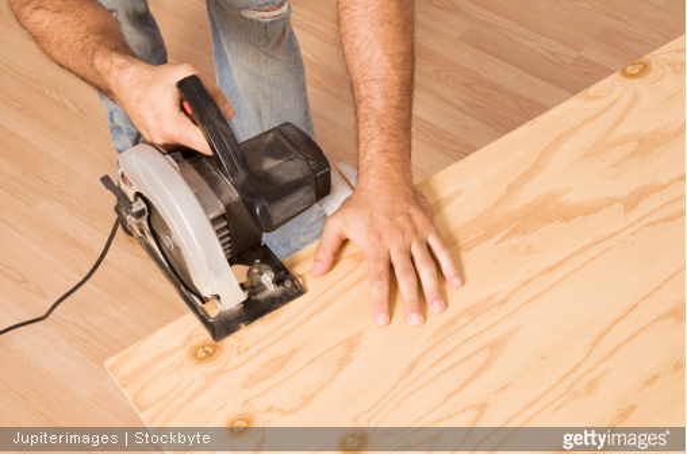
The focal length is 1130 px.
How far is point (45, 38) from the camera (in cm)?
166.3
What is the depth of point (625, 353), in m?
1.289
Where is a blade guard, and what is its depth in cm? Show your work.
Location: (181, 220)
Endpoints: (133, 147), (237, 304)
Span in pixels = sqrt((237 - 133)**2 + (304 - 147)**2) = 188 px
Physical span ~ 21.5 cm
Distance from the camera = focal length * physical span / span in pixels = 1130 * 21.5 / 188 = 129.2 cm
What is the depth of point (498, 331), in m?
1.314
